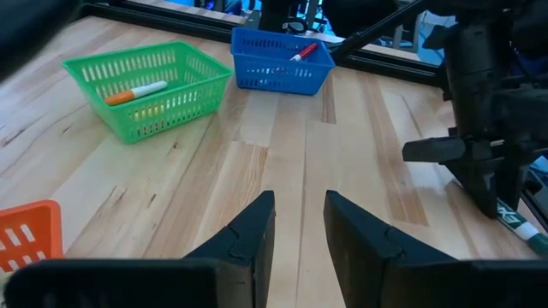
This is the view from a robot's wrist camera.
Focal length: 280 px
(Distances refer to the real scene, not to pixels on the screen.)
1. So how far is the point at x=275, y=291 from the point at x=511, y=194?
27.8 centimetres.
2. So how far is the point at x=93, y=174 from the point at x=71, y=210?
4.3 centimetres.
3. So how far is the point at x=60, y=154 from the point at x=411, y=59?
62.3 centimetres.
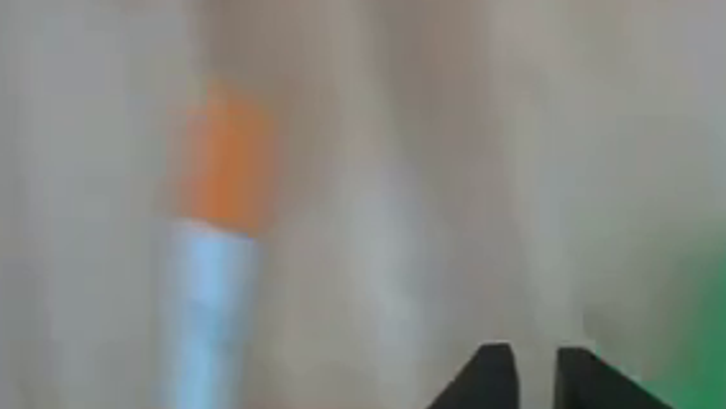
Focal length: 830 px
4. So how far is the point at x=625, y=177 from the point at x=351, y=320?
9.4 centimetres.
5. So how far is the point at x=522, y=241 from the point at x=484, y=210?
1.4 centimetres.
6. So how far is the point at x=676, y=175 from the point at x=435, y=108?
7.9 centimetres.
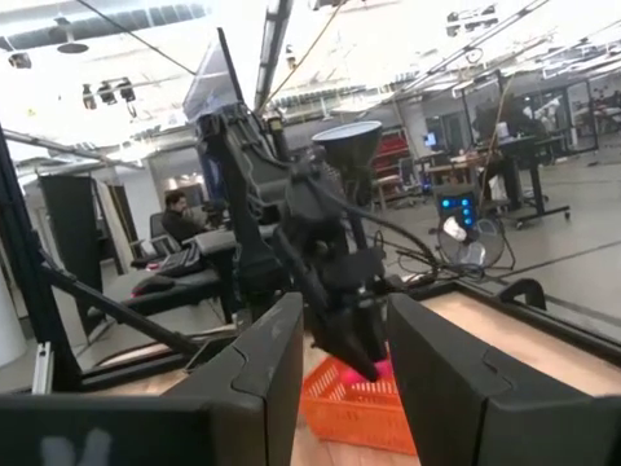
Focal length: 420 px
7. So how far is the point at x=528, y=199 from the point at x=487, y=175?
50.9 centimetres.
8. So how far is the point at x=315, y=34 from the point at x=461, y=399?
512.8 centimetres.
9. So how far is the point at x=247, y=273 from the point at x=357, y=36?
466.2 centimetres.
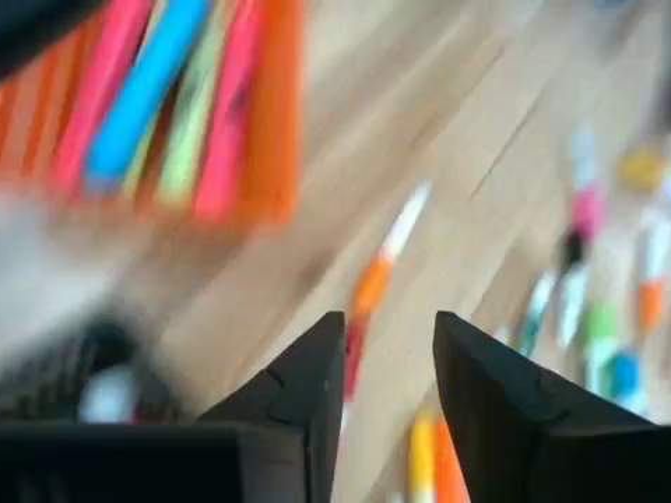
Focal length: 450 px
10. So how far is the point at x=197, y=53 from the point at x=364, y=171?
11.2 centimetres.
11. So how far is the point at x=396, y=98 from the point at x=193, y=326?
19.3 centimetres.
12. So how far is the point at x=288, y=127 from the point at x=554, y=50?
29.1 centimetres.
